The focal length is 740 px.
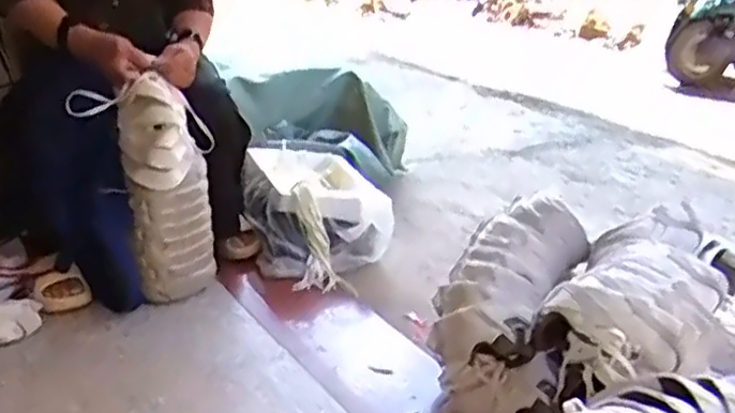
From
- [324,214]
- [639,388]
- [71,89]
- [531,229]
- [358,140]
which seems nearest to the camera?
[639,388]

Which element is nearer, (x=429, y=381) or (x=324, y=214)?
(x=429, y=381)

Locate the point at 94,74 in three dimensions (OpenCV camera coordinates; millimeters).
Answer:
(-505, -245, 1367)

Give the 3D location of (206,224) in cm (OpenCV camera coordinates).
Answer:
(-33.6, 3.7, 153.8)

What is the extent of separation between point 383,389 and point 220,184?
59.6 cm

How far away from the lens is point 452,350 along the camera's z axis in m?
1.13

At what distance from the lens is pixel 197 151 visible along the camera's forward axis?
146.5 centimetres

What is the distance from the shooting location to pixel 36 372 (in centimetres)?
131.6

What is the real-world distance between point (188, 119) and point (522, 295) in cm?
74.5

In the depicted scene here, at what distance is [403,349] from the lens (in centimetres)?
142.4

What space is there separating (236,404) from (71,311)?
467 mm

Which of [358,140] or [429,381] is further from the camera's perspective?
[358,140]

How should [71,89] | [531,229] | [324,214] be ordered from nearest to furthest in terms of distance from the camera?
[531,229], [71,89], [324,214]

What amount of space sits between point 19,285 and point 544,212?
3.421ft

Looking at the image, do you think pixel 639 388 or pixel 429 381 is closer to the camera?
pixel 639 388

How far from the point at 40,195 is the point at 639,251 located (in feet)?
3.67

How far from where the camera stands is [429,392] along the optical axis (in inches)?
50.66

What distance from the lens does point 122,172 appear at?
4.554 ft

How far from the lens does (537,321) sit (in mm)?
1042

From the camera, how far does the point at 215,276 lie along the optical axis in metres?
1.61

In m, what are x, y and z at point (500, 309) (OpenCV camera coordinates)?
(0.200, 0.155, 1.107)

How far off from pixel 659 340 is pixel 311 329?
697mm

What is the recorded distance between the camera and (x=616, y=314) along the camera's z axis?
1.01 metres
